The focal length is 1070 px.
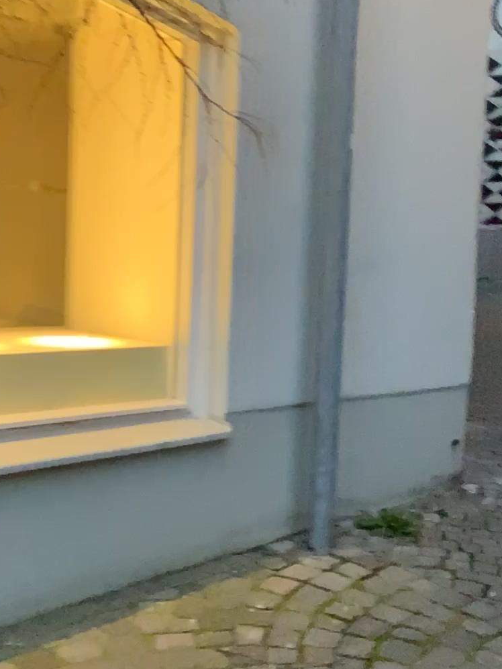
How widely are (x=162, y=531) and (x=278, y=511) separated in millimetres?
463

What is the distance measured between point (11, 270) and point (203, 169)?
78.6 inches

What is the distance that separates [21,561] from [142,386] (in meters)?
0.63

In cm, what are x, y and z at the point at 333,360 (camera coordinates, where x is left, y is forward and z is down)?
(-27, 341, 8)

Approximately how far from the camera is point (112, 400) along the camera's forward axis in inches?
119

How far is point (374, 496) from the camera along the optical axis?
371 cm

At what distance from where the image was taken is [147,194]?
3.19m

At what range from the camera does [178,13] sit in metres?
2.48

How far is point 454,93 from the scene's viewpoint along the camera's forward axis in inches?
145

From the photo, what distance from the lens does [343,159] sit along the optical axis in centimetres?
322

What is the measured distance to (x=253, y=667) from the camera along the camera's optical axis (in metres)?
2.52

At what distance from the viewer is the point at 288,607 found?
9.36ft

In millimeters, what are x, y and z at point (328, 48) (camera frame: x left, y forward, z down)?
(-228, 3104, -835)

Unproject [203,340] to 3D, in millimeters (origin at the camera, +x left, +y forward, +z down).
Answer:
(138, 3129, 18)

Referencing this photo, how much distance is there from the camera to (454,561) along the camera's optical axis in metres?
3.27
